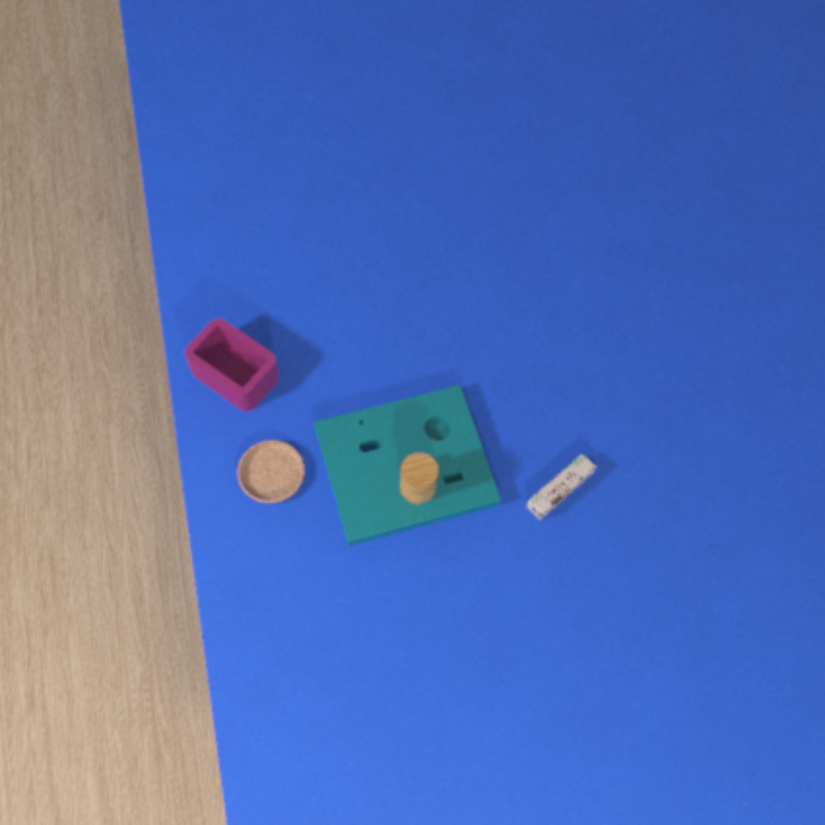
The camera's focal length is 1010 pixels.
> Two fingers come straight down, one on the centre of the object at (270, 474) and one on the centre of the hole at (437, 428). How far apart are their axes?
17 centimetres.
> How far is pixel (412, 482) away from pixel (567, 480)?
16 centimetres.
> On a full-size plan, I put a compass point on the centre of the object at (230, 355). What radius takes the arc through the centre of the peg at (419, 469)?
23 centimetres.
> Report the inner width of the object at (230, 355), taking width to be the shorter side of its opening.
4 centimetres.
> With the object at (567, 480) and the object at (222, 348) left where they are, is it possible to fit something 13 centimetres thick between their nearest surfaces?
Yep.
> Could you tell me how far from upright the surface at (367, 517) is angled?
90 degrees.
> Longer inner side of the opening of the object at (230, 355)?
7 centimetres.
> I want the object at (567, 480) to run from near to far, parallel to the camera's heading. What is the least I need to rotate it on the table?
44 degrees.
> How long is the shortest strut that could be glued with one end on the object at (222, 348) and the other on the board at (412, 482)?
6 centimetres.
